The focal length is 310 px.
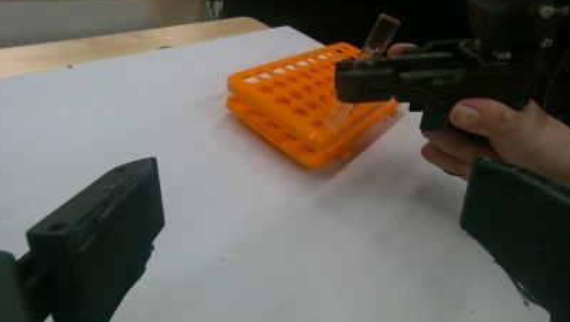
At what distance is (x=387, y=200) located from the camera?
302mm

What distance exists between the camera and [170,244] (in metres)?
0.212

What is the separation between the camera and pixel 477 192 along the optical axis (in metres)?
0.088

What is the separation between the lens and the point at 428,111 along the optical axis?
0.729ft

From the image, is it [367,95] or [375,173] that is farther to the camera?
[375,173]

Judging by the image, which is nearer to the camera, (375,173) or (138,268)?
(138,268)

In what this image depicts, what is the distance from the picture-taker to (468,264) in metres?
0.266

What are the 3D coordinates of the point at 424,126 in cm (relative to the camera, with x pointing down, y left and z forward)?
(-2.6, -10.6, 23.5)

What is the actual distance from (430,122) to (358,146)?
0.428 feet

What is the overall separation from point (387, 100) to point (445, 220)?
14.7 cm

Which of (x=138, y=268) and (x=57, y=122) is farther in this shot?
(x=57, y=122)

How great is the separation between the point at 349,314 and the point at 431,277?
8.4 cm

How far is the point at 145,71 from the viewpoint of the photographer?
363mm

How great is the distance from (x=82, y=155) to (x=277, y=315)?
0.200 meters

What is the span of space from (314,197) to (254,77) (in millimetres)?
138

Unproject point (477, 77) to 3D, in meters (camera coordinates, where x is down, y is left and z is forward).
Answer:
(-0.055, -0.127, 0.205)

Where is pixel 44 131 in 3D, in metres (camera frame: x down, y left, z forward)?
(-0.025, 0.206, 0.257)

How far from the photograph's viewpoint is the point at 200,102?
34.4cm

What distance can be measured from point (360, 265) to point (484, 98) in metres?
0.149

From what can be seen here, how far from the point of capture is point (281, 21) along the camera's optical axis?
1371 millimetres

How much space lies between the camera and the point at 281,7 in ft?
4.406

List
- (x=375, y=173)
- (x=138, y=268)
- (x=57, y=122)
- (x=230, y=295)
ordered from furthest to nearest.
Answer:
(x=375, y=173)
(x=57, y=122)
(x=230, y=295)
(x=138, y=268)

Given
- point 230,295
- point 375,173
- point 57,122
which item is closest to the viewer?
point 230,295
